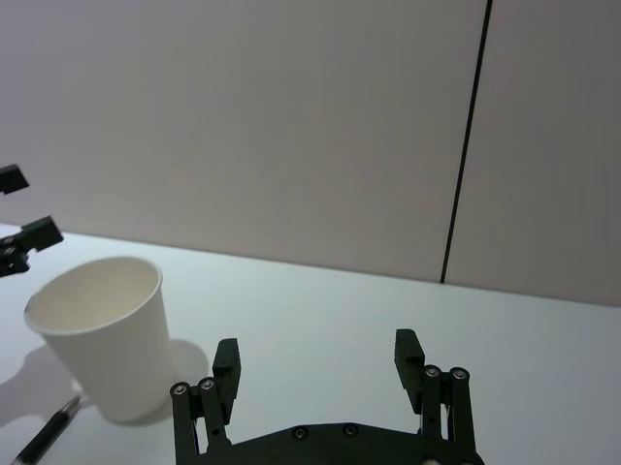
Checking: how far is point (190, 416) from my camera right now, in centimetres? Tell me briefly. 13.3 cm.
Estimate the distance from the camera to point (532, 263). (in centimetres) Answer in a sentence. The camera is 38.8 cm from point (532, 263).
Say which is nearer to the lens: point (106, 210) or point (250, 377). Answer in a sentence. Point (250, 377) is closest.
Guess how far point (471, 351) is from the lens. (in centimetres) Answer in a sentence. It's 36.5 cm away.
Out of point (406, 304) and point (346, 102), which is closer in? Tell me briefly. Point (346, 102), by the look of it.
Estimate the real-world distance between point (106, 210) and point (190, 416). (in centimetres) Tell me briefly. Just about 48.6 cm.
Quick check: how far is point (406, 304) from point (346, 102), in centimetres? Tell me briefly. Roughly 22.0 cm.
